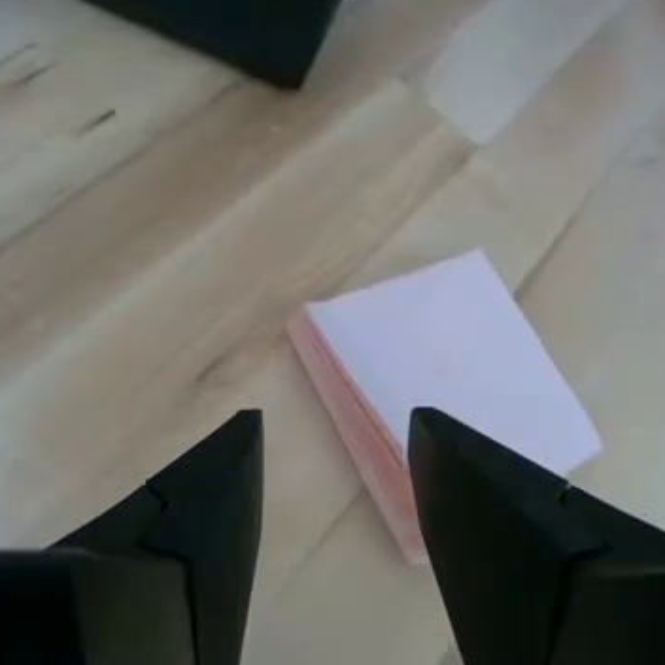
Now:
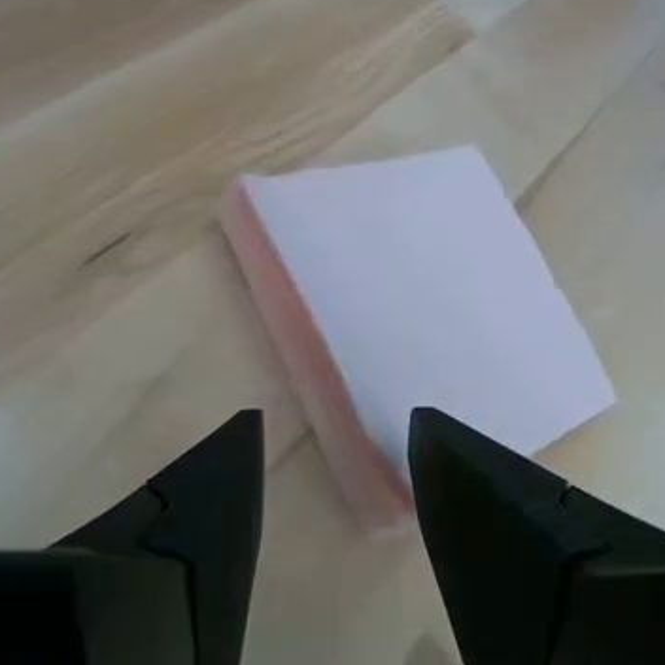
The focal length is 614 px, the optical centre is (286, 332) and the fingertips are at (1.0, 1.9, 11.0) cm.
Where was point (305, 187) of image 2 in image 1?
[350, 310]
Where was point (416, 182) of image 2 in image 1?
[434, 291]
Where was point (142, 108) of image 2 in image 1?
[225, 255]
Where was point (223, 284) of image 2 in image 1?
[294, 385]
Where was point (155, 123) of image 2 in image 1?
[235, 266]
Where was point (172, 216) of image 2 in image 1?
[252, 337]
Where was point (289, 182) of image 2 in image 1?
[338, 307]
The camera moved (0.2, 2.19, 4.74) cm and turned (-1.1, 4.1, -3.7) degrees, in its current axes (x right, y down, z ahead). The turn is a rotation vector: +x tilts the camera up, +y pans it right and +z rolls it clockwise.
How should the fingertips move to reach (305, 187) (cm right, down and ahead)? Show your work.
Same point in image 1: (350, 310)
Lens distortion: small
Corrected for the turn = (350, 310) rotated by (1.1, -4.1, 3.7) degrees = (308, 301)
Disparity in y = 301 − 187 = 114 px
Pixels from centre = 301 − 332 = -31 px
Depth = (focal length × move down − pixels from centre × move ahead) / disparity = (614 × 2.19 − (-31) × 4.74) / 114 = (1344.66 − (-146.94)) / 114 = 1491.6 / 114 = 13.1 cm
Right of the camera = (x − centre x) × depth / focal length = (305 − 286) × 13.1 / 614 = 0.4 cm
Down from the camera = (y − centre y) × depth / focal length = (187 − 332) × 13.1 / 614 = -3.1 cm
Offset = (right, down, depth) − fingertips = (0.4, -3.1, 13.1) − (1.0, 1.9, 11.0) = (-0.6, -5.0, 2.1) cm
Is that point where the fingertips would close? no
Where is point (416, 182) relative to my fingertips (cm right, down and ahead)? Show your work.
Same point in image 1: (434, 291)
Lens distortion: small
Corrected for the turn = (434, 291) rotated by (1.1, -4.1, 3.7) degrees = (391, 288)
Disparity in y = 288 − 182 = 106 px
Pixels from centre = 288 − 332 = -44 px
Depth = (focal length × move down − pixels from centre × move ahead) / disparity = (614 × 2.19 − (-44) × 4.74) / 106 = (1344.66 − (-208.56)) / 106 = 1553.22 / 106 = 14.7 cm
Right of the camera = (x − centre x) × depth / focal length = (416 − 286) × 14.7 / 614 = 3.1 cm
Down from the camera = (y − centre y) × depth / focal length = (182 − 332) × 14.7 / 614 = -3.6 cm
Offset = (right, down, depth) − fingertips = (3.1, -3.6, 14.7) − (1.0, 1.9, 11.0) = (2.1, -5.5, 3.7) cm
Is that point where the fingertips would close? no
